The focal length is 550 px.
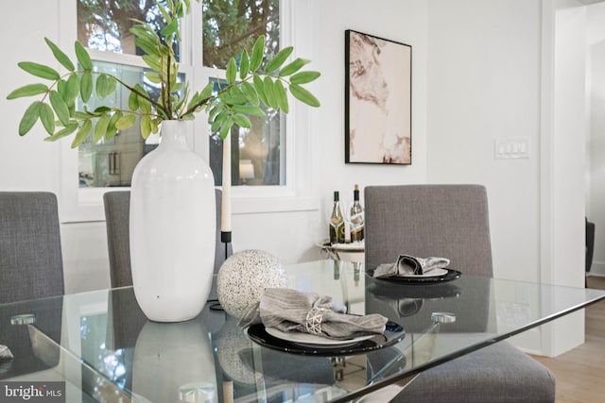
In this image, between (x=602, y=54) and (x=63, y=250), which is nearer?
(x=63, y=250)

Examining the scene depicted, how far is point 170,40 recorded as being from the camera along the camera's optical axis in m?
1.08

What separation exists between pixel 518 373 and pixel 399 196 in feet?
2.33

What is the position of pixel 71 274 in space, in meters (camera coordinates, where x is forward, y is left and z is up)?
(2.20, 0.93, -0.29)

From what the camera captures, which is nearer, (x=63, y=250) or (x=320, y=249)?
(x=63, y=250)

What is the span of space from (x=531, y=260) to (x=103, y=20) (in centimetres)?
263

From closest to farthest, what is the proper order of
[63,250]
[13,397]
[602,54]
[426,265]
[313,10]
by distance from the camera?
[13,397]
[426,265]
[63,250]
[313,10]
[602,54]

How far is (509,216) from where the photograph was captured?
11.0 ft

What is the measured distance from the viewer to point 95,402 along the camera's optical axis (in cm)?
96

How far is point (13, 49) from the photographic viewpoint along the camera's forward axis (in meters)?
2.04

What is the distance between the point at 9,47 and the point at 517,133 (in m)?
2.70

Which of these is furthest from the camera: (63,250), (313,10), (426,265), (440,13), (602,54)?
(602,54)

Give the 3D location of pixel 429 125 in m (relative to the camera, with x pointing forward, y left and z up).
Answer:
(3.75, -0.87, 0.52)

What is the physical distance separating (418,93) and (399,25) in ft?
1.53

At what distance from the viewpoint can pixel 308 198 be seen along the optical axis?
3031 millimetres

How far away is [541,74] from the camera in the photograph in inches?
125

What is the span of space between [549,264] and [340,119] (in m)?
1.47

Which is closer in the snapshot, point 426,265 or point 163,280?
point 163,280

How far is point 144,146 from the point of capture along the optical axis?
2463mm

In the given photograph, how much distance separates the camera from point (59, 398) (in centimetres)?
98

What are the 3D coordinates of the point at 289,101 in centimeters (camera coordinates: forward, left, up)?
(298, 7, 54)

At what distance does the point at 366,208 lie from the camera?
1969 mm

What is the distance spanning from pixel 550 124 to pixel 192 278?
2700 mm
